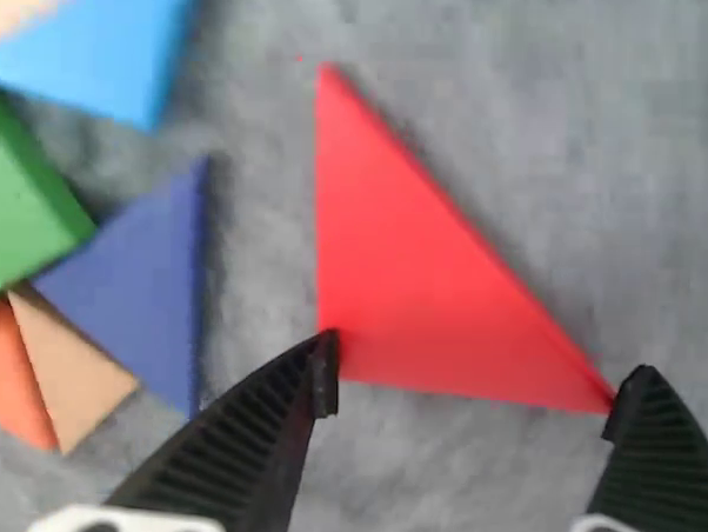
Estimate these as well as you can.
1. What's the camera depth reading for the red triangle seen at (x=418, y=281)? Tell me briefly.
Somewhere near 107 millimetres.
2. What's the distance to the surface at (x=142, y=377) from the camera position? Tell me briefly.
Maybe 118 millimetres.
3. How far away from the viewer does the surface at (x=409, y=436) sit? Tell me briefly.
I'd say 131 millimetres.
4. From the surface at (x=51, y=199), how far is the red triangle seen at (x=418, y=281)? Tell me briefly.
Looks like 72 millimetres.
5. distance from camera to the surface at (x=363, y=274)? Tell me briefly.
I'd say 108 millimetres.
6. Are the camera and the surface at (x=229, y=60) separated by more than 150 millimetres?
No.
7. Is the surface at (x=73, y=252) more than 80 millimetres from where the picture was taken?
Yes.
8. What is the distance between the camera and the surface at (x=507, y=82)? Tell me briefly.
93 millimetres.
